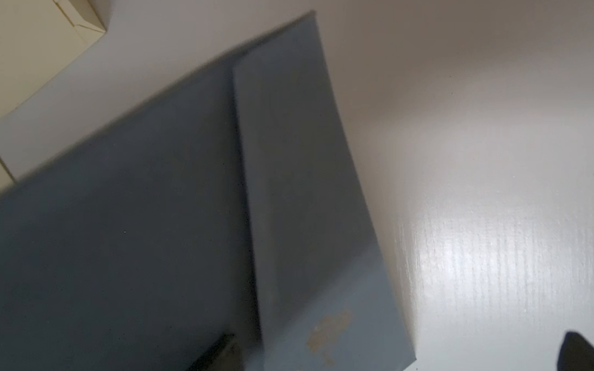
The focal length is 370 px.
The camera sees the surface at (262,330) at a depth of 11.4 cm.
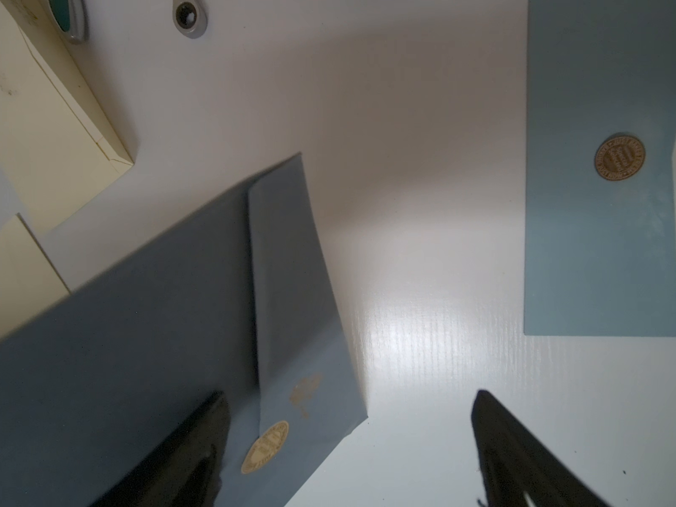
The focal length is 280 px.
The camera sees the surface at (412,477) at a depth of 23.5 cm.
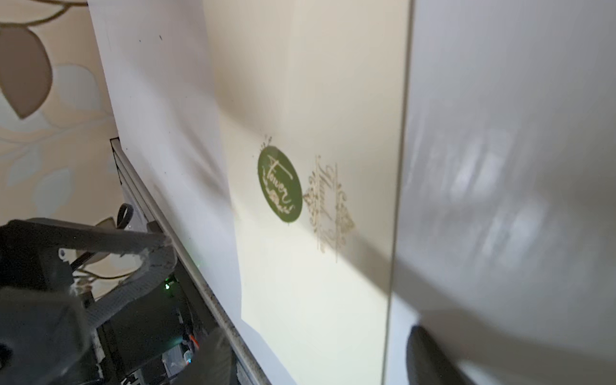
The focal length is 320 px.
The camera sees the surface at (7,19) at a depth of 39.1 cm.
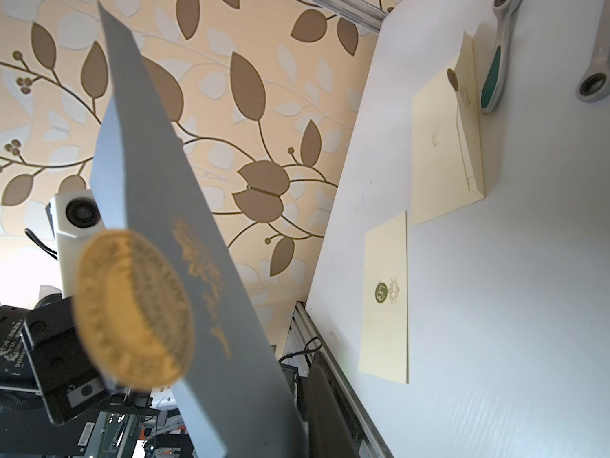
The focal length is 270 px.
The camera sees the surface at (240,256) at a depth of 72.9 cm.
